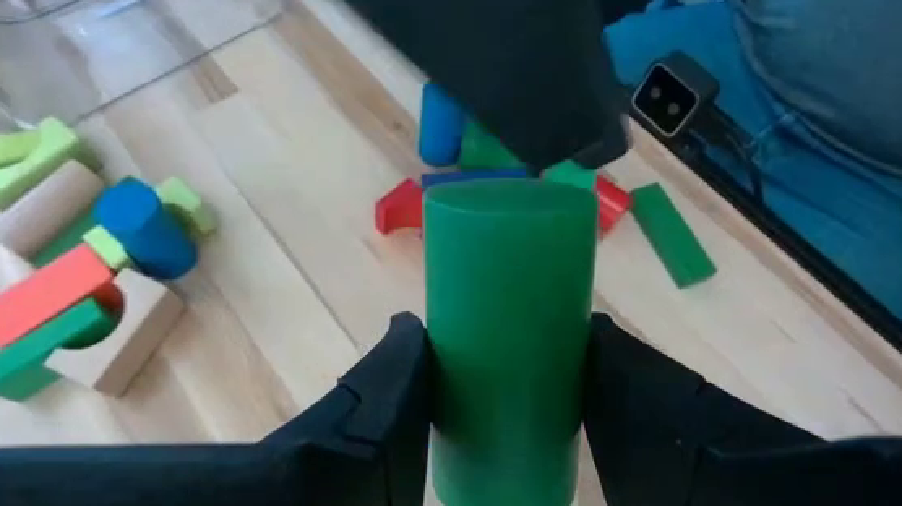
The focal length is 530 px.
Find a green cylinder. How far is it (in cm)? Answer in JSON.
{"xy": [506, 227], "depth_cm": 7.6}
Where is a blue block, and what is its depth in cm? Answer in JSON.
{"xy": [132, 214], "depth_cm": 26.6}
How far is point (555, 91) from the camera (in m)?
0.062
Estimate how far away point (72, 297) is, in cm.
27.4
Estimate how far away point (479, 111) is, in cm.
6.5
